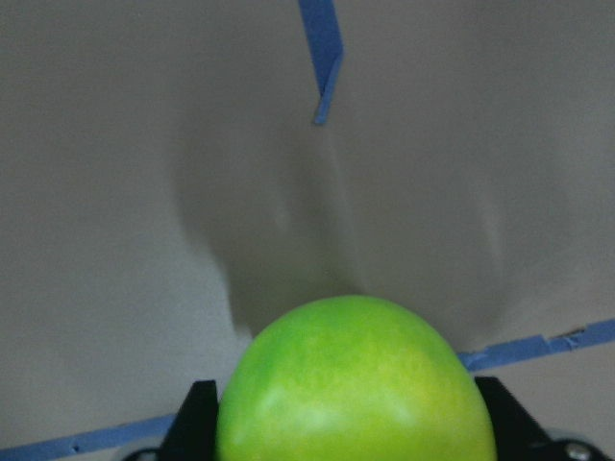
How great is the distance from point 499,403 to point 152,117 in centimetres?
13.5

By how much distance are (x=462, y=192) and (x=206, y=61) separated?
0.091 meters

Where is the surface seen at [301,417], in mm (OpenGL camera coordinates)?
(-2, -52, -124)

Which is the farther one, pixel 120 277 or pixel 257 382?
pixel 120 277

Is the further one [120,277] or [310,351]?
[120,277]

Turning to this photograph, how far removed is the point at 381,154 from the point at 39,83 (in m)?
0.109

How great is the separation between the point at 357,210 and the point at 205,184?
51mm

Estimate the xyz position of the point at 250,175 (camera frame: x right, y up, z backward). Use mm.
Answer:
(-19, 18, -146)

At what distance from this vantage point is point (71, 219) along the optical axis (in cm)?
15.2

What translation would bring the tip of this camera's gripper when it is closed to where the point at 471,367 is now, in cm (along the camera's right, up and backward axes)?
(4.9, 0.6, -0.8)

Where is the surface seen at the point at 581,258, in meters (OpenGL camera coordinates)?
(0.094, -0.010, -0.154)

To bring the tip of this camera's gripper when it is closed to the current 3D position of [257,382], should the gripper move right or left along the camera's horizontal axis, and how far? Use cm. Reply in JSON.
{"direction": "left", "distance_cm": 2.8}

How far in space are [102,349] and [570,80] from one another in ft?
0.605

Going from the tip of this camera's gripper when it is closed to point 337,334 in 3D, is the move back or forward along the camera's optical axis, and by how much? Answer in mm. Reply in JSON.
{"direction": "back", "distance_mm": 25}

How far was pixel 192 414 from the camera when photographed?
0.124 metres

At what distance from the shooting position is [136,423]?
0.179 meters

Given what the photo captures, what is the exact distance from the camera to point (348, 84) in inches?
5.37

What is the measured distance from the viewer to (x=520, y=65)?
0.134 metres

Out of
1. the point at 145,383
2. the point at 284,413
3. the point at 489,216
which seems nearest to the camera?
the point at 284,413

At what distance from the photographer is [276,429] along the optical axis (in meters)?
0.125

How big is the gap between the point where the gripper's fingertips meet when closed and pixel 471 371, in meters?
0.050

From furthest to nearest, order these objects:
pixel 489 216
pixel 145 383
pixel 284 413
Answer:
pixel 145 383, pixel 489 216, pixel 284 413

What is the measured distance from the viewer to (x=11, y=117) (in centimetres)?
14.1

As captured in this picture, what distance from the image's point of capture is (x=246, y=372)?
140 millimetres

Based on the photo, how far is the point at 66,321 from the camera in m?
0.164

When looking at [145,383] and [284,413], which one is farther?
[145,383]

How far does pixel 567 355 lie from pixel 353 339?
91mm
